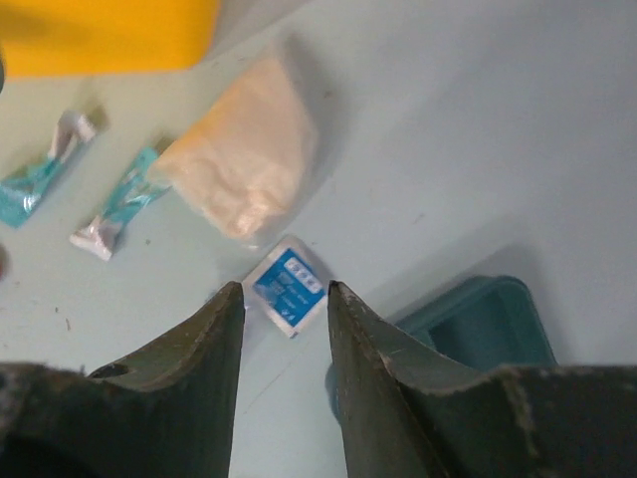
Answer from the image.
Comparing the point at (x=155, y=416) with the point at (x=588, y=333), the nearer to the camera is the point at (x=155, y=416).
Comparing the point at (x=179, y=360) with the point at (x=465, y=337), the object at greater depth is the point at (x=465, y=337).
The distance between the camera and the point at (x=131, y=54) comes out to 20.0 centimeters.
